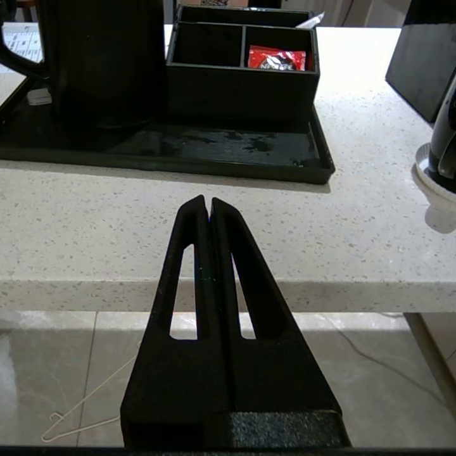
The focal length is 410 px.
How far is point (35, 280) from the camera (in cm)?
31.0
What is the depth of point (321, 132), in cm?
43.9
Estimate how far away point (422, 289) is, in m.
0.31
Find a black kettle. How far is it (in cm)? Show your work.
Pixel: (100, 70)
Opposite edges: (2, 64), (164, 64)
Size in the image = 164 - 2 = 162 px
Physical size ≈ 17.3 cm
Depth = focal length · physical size / size in the image = 410 · 17.3 / 162 = 43.8 cm
